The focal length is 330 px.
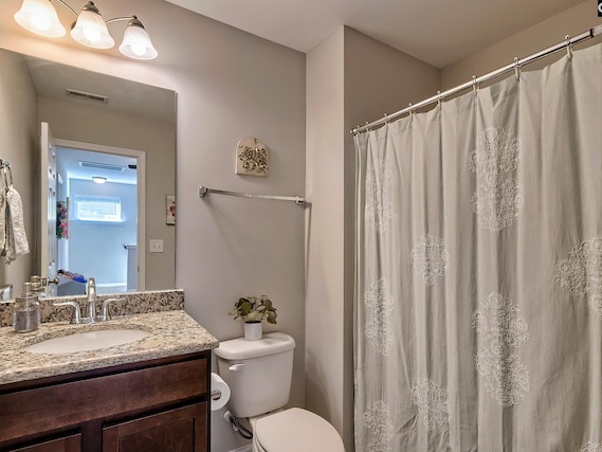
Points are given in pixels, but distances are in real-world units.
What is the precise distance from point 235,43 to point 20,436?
1.90 metres

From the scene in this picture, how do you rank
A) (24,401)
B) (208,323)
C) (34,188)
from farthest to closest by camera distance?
(208,323)
(34,188)
(24,401)

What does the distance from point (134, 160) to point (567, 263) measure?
5.78 ft

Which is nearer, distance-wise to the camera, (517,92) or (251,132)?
(517,92)

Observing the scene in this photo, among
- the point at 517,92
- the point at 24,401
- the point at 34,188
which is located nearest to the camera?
the point at 24,401

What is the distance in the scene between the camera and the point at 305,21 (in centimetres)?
175

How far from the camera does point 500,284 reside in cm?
116

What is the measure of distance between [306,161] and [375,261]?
0.80 metres

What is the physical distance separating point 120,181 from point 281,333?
1178mm

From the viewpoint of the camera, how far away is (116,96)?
1510 mm

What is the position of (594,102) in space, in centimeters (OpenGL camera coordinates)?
(84, 36, -96)

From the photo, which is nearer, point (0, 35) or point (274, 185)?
point (0, 35)

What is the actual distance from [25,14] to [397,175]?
165 centimetres

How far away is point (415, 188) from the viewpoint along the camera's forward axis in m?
1.45

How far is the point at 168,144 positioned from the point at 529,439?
1858 mm

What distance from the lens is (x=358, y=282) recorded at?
1.71 m

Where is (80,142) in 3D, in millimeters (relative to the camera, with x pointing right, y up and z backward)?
(-1004, 381, -1449)

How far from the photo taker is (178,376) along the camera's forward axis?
108cm

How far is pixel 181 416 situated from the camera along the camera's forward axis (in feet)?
3.57

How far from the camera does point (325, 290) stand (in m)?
1.88

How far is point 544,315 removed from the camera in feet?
3.41

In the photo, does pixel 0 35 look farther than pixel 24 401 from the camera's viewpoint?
Yes

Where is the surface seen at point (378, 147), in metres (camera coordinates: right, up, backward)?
(0.38, 0.39, -1.63)
